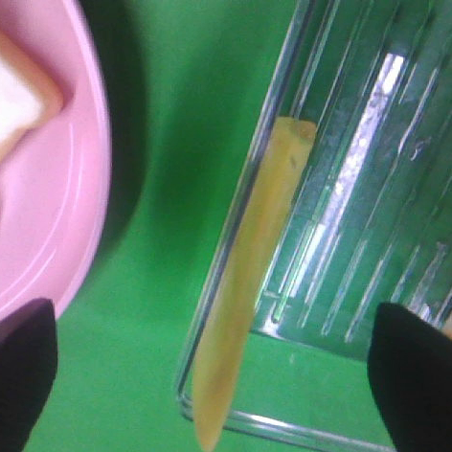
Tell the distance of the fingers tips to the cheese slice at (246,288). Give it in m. About 0.016 m.
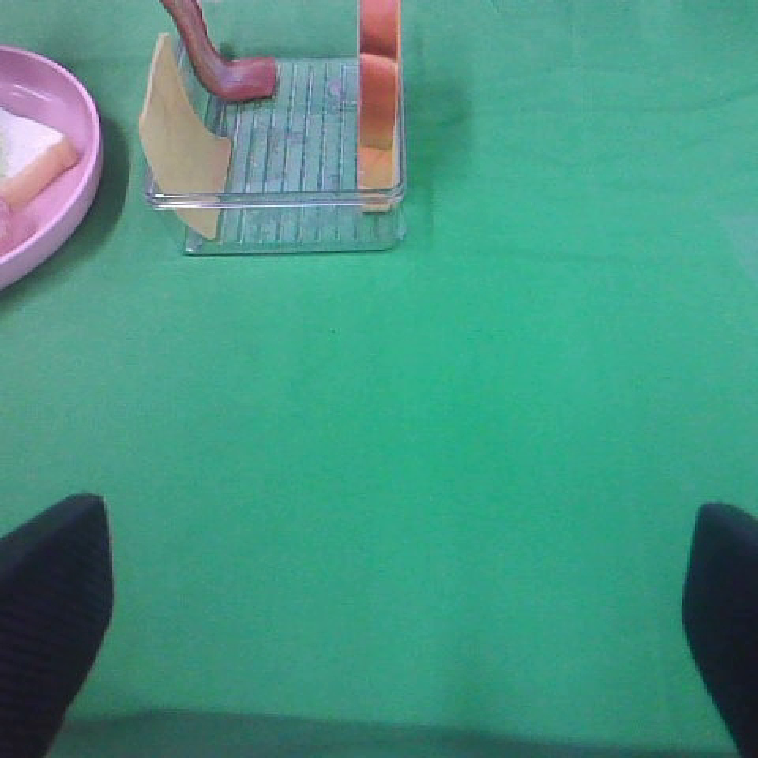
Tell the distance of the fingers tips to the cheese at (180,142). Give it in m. About 0.354 m.
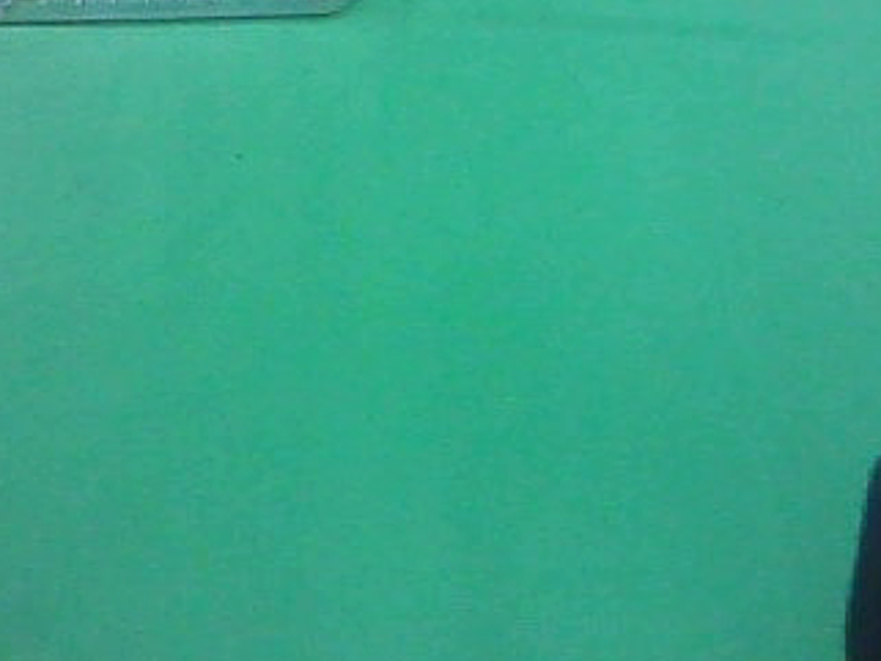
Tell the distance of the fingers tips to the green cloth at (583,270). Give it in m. About 0.262 m.
